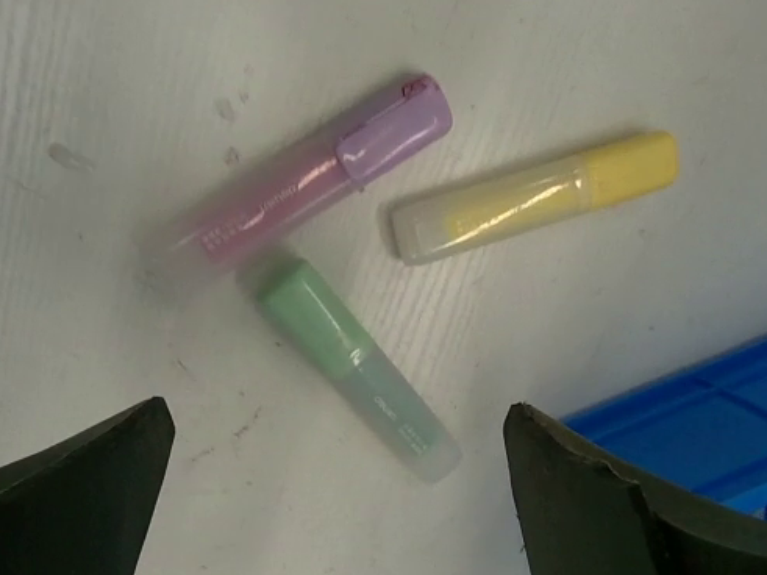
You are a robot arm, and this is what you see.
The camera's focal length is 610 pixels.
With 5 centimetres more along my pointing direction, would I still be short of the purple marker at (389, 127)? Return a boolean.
true

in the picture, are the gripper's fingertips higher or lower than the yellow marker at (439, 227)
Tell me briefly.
The gripper's fingertips are lower in the picture.

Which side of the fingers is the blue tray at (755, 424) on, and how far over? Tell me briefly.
Looks like 17 centimetres to the right.

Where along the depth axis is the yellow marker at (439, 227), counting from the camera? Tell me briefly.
Somewhere near 23 centimetres.

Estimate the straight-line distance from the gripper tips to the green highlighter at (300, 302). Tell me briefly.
Roughly 8 centimetres.

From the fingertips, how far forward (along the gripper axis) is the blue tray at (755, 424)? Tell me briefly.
Roughly 5 centimetres ahead of the tips.

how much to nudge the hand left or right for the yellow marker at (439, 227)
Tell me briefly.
Just about 3 centimetres to the right.

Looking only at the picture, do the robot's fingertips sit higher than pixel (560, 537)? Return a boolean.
True.

